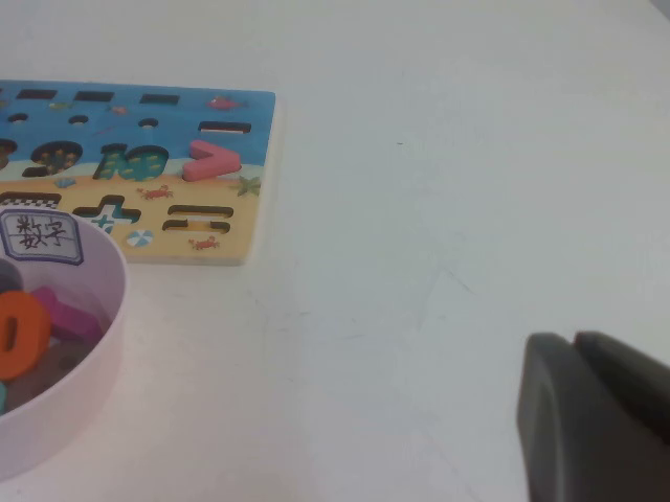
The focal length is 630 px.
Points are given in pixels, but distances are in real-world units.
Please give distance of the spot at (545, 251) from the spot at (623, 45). 30.0 centimeters
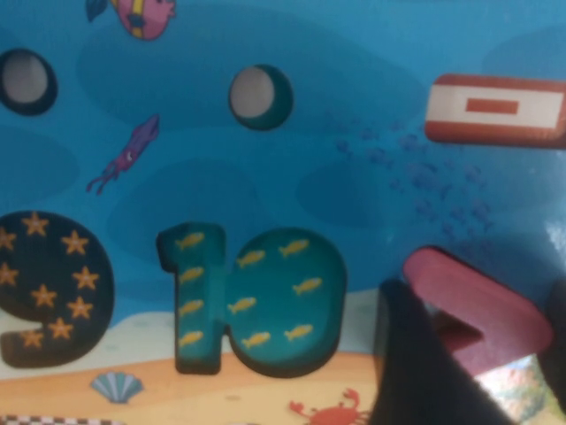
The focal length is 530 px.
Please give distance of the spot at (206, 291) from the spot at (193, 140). 3.6 centimeters
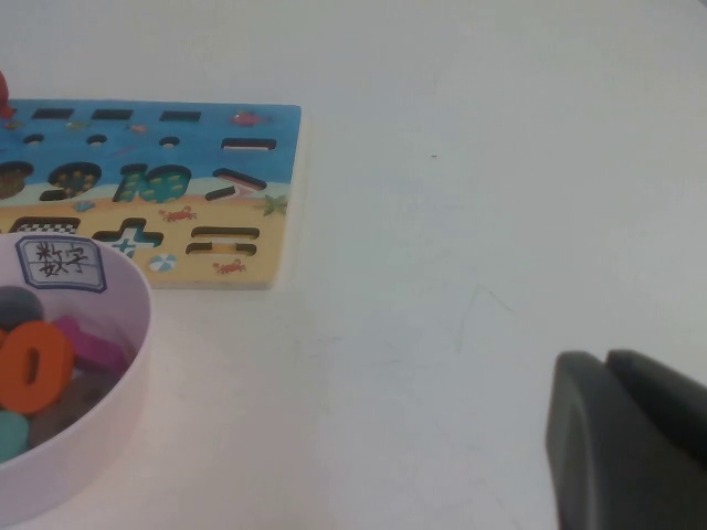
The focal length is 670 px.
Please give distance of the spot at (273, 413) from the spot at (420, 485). 6.5 centimeters
